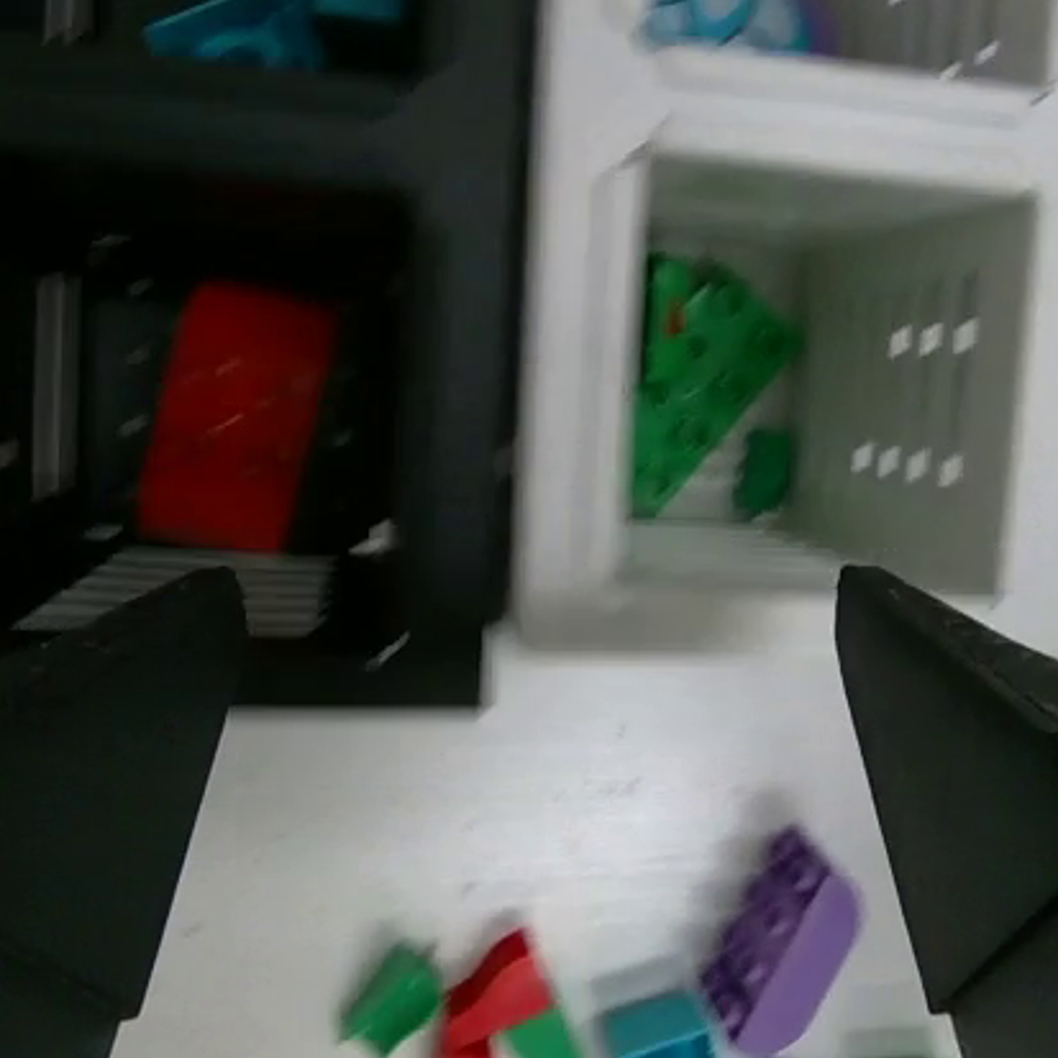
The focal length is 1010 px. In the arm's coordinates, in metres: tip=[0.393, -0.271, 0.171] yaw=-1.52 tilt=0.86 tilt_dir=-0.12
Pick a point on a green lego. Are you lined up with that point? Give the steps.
Green lego: at (400, 997)
Going straight down, the gripper lands at: (514, 573)
Gap right in the image ≈ -0.017 m
Gap up in the image ≈ -0.144 m
Image right, in the arm's axes = (cos(yaw), sin(yaw)) = (cos(-1.52), sin(-1.52)) = (0.051, -0.999)
Image up, in the arm's axes = (-sin(yaw), cos(yaw)) = (0.999, 0.051)
Move = gap right · image right + gap up · image up = -0.017 · (0.051, -0.999) + (-0.144) · (0.999, 0.051) = (-0.145, 0.010) m
Target = tip + move = (0.393, -0.271) + (-0.145, 0.010) = (0.248, -0.261) m
Distance to move = √((-0.145)² + 0.010²) = 0.145 m
Lined up (within 0.02 m)? 0.145 ≥ 0.02, so no
